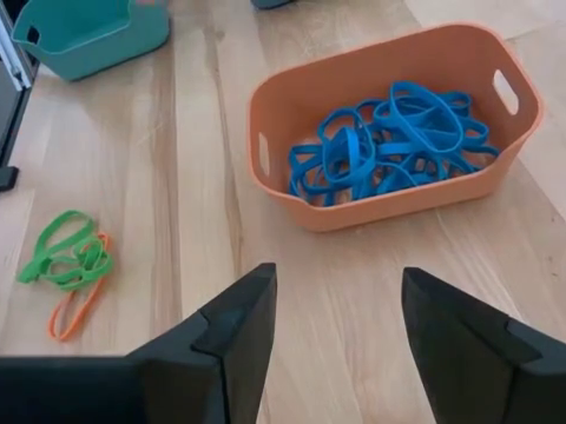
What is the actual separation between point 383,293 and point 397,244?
0.107 ft

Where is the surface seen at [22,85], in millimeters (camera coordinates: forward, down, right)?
(469, -150, -307)

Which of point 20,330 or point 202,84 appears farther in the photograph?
point 202,84

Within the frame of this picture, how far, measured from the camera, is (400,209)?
217mm

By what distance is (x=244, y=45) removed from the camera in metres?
0.389

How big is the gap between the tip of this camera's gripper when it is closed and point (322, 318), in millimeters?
117

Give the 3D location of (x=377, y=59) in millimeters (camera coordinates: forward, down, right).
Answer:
(244, -99, 62)

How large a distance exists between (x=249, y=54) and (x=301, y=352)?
11.42 inches

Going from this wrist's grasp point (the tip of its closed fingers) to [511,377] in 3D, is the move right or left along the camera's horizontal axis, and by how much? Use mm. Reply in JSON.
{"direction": "right", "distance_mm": 19}

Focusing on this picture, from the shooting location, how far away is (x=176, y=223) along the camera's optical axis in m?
0.288

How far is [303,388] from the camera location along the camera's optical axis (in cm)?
20.0

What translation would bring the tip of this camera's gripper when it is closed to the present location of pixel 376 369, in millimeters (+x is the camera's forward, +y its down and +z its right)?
(86, 62, 31)

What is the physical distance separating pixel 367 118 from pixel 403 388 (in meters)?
0.177

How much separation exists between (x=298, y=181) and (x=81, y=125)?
0.259m

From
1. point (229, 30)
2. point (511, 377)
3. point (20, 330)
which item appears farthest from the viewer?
point (229, 30)

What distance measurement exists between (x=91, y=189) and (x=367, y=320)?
259 millimetres

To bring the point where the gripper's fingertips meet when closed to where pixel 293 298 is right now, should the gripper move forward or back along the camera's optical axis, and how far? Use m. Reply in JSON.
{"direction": "forward", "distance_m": 0.121}

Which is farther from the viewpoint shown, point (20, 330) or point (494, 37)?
point (20, 330)

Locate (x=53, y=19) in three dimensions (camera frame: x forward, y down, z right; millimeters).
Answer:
(457, -223, -265)

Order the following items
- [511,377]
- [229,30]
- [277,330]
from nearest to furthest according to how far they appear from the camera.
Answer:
[511,377] → [277,330] → [229,30]

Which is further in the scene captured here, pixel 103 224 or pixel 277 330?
pixel 103 224

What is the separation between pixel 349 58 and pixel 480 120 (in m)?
0.095

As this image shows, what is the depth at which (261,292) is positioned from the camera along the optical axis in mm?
83

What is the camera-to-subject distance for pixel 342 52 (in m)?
0.242

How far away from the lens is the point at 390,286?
215 mm

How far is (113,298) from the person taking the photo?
26.8 cm

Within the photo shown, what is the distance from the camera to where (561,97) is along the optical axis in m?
0.248
